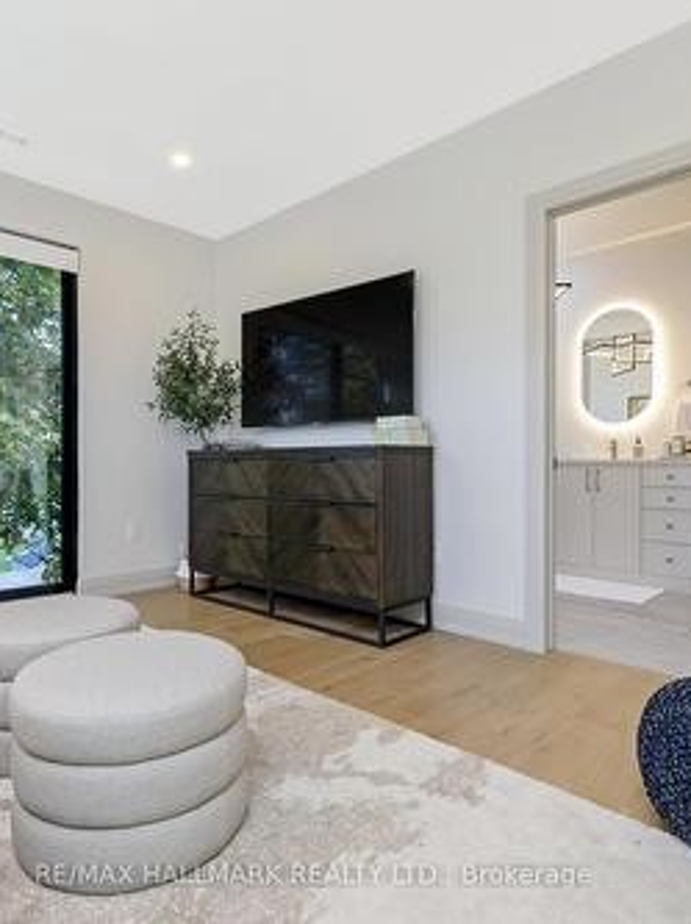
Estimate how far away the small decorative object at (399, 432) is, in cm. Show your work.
Edges: (374, 431), (428, 431)
True span ≈ 27.7 cm
Apparent span = 428 − 374 = 54 px
Focal length ≈ 590 px
Distance from the camera = focal length × true span ÷ apparent span = 590 × 27.7 ÷ 54 = 302.6 cm
